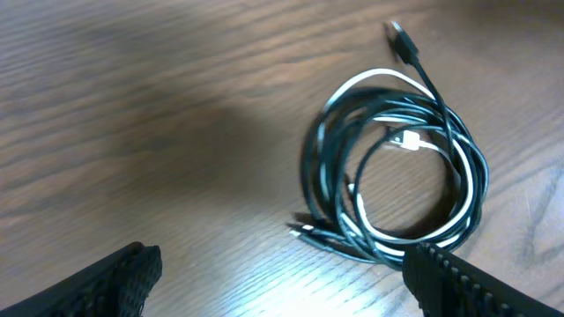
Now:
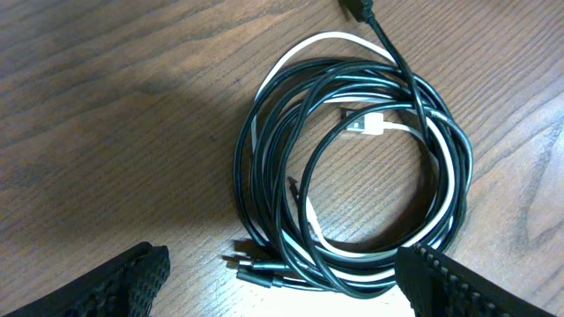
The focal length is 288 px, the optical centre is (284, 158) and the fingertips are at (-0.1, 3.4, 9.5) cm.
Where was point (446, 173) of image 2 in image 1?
[466, 184]
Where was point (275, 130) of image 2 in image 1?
[337, 135]
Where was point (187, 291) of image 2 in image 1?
[259, 245]
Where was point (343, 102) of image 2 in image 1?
[388, 121]
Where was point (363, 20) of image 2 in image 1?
[410, 63]
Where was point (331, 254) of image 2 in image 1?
[373, 234]
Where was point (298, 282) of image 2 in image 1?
[346, 250]
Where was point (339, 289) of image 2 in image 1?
[382, 261]
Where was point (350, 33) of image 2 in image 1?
[398, 72]
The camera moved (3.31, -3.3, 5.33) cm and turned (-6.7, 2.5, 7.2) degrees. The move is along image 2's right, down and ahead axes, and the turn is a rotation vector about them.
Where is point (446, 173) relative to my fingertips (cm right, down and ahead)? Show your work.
In image 1: (466, 184)
Lens distortion: small
Without the rotation = (466, 184) rotated by (6.7, -2.5, -7.2) degrees = (449, 128)
Parallax in y = 128 − 173 = -45 px
Pixels from centre = 128 − 158 = -30 px
Depth = (focal length × move down − pixels from centre × move ahead) ÷ parallax = (288 × (-3.3) − (-30) × 5.33) ÷ (-45) = (-950.4 − (-159.9)) ÷ (-45) = -790.5 ÷ (-45) = 17.6 cm
Right of the camera = (x − centre x) × depth ÷ focal length = (446 − 284) × 17.6 ÷ 288 = 9.9 cm
Down from the camera = (y − centre y) × depth ÷ focal length = (173 − 158) × 17.6 ÷ 288 = 0.9 cm
From the fingertips = (right, down, depth) − fingertips = (9.9, 0.9, 17.6) − (-0.1, 3.4, 9.5) = (10.0, -2.5, 8.1) cm
Would closing now pinch that exact spot? no
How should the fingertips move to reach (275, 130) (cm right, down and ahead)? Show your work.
In image 1: (337, 135)
Lens distortion: small
Without the rotation = (337, 135) rotated by (6.7, -2.5, -7.2) degrees = (319, 95)
Parallax in x = 319 − 275 = 44 px
Pixels from centre = 319 − 284 = 35 px
Depth = (focal length × move right − pixels from centre × move ahead) ÷ parallax = (288 × 3.31 − 35 × 5.33) ÷ 44 = (953.28 − 186.55) ÷ 44 = 766.73 ÷ 44 = 17.4 cm
Right of the camera = (x − centre x) × depth ÷ focal length = (275 − 284) × 17.4 ÷ 288 = -0.5 cm
Down from the camera = (y − centre y) × depth ÷ focal length = (130 − 158) × 17.4 ÷ 288 = -1.7 cm
From the fingertips = (right, down, depth) − fingertips = (-0.5, -1.7, 17.4) − (-0.1, 3.4, 9.5) = (-0.4, -5.1, 7.9) cm
Would closing now pinch that exact spot? no
